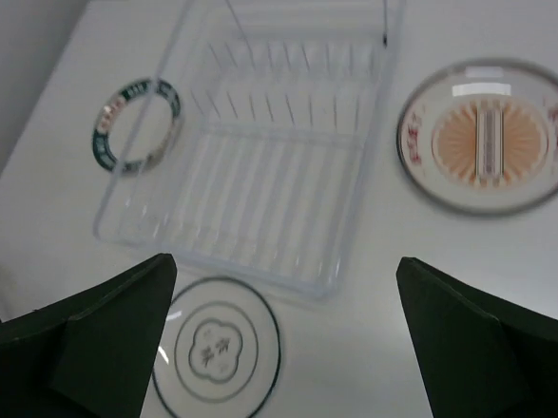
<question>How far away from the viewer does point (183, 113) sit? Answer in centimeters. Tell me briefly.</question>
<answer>Point (183, 113) lies at roughly 62 centimeters from the camera.</answer>
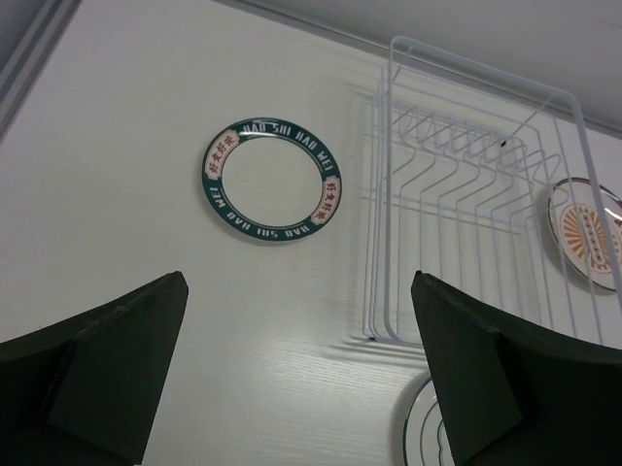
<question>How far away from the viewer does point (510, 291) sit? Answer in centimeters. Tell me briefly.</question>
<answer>Point (510, 291) lies at roughly 54 centimeters from the camera.</answer>
